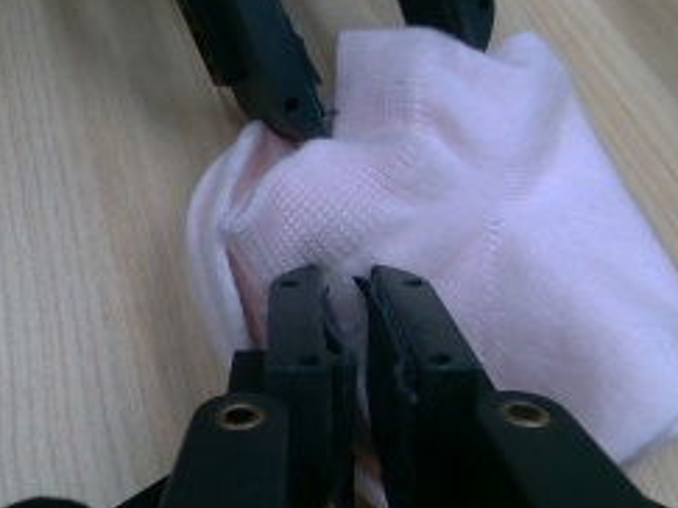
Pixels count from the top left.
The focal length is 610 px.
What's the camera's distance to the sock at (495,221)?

It's 9.4 cm away.

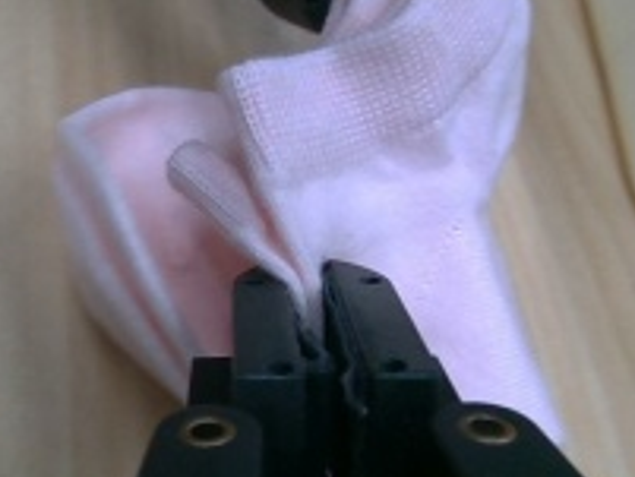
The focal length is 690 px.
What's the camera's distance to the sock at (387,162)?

It's 9.9 cm away.

